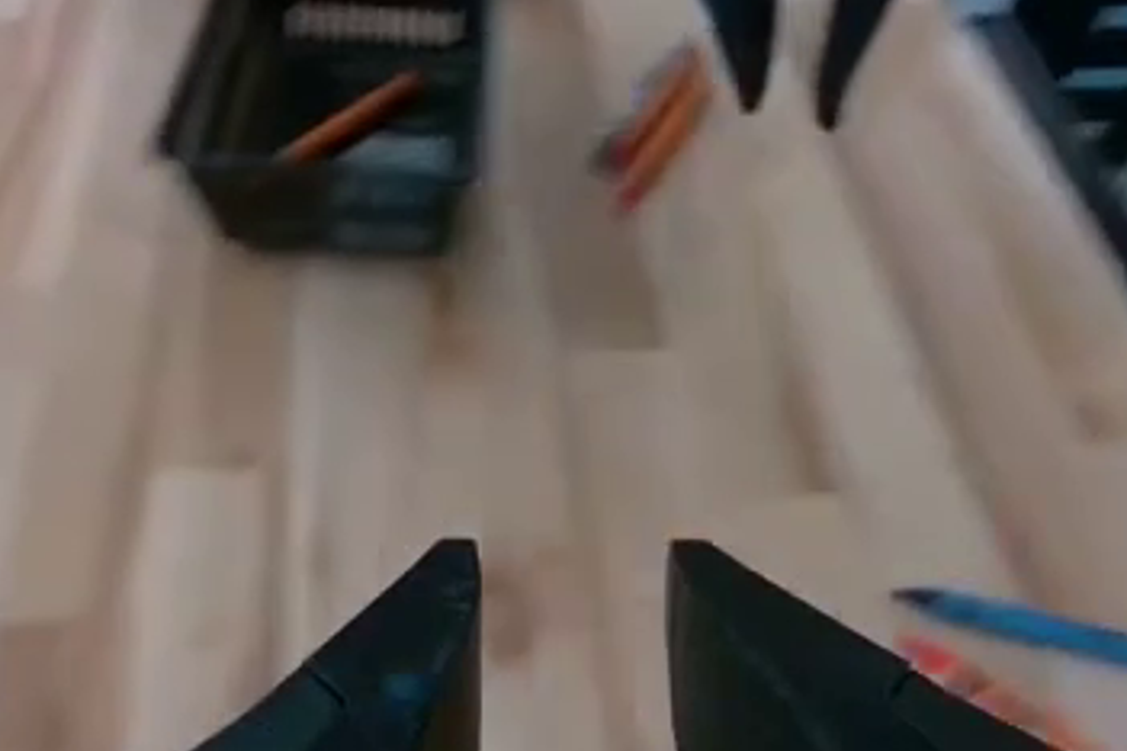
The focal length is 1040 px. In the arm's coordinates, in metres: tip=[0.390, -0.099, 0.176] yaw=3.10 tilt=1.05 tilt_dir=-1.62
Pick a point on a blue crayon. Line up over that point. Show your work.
Blue crayon: pixel (1064, 627)
Where the gripper would land: below the image
Gap right in the image: about 0.161 m
Gap up in the image: about 0.092 m
Image right, in the arm's axes = (cos(yaw), sin(yaw)) = (cos(3.10), sin(3.10)) = (-0.999, 0.042)
Image up, in the arm's axes = (-sin(yaw), cos(yaw)) = (-0.042, -0.999)
Move = gap right * image right + gap up * image up = 0.161 * (-0.999, 0.042) + 0.092 * (-0.042, -0.999) = (-0.165, -0.085) m
Target = tip + move = (0.390, -0.099) + (-0.165, -0.085) = (0.225, -0.184) m
Length of the move = sqrt((-0.165)^2 + (-0.085)^2) = 0.186 m
Already lined up (within 0.02 m)? 0.186 >= 0.02, so no
